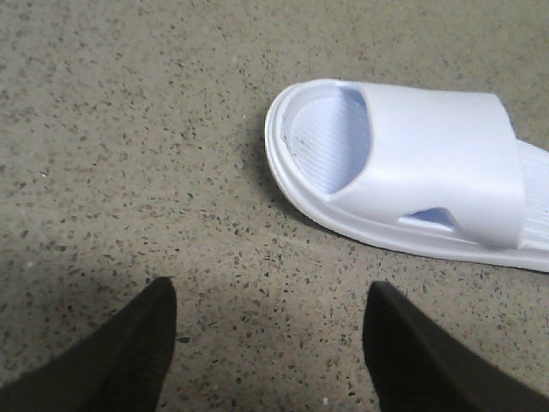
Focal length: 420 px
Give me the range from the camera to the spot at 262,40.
272 millimetres
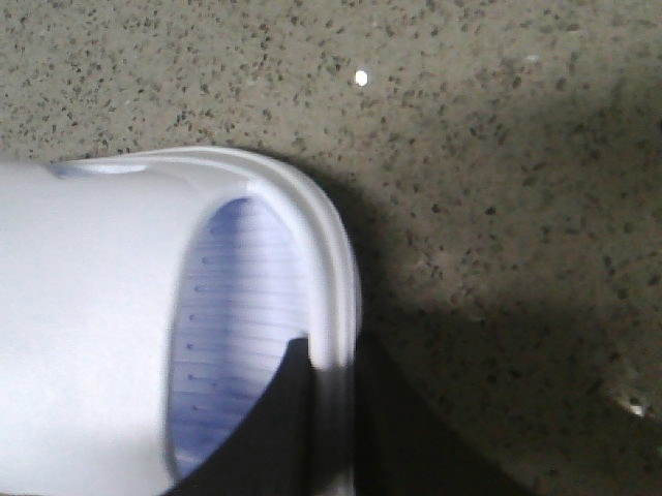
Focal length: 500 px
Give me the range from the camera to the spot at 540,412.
122 millimetres
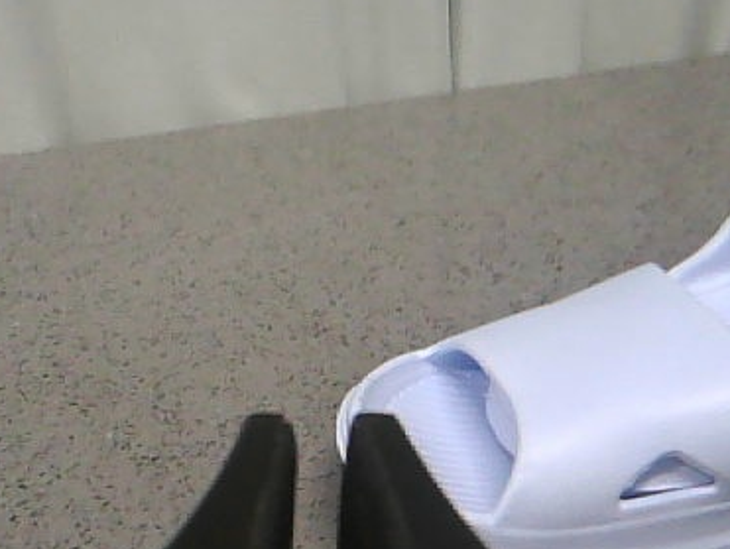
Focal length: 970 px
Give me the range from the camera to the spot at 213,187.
526 millimetres
